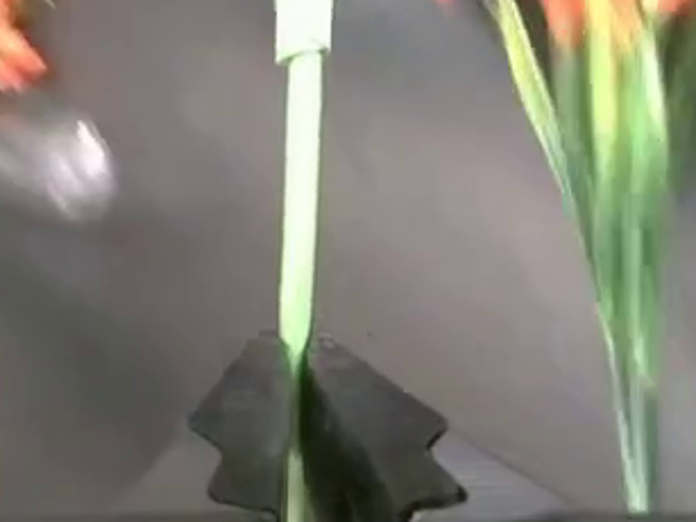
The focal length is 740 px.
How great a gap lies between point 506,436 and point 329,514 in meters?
0.217

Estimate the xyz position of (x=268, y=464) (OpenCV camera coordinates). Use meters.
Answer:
(-0.007, 0.018, 0.066)

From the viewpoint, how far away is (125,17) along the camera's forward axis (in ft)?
1.419

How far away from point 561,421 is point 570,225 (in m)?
0.071

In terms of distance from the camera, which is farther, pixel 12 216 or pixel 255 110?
pixel 12 216

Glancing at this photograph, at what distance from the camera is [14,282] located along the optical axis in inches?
18.55

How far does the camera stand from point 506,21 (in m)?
0.305

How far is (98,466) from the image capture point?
41.2 centimetres

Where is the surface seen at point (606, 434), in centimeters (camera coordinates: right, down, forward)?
(8.8, 6.0, 27.4)

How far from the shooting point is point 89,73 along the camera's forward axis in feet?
1.467

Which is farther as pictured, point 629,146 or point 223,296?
point 223,296

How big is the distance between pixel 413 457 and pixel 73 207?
399mm

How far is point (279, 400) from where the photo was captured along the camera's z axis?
3.14 inches

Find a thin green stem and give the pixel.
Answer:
[295,148]

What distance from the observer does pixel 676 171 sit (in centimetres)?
26.9

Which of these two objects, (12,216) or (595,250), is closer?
(595,250)

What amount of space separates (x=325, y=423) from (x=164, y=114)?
0.352 m

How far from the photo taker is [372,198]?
331 millimetres
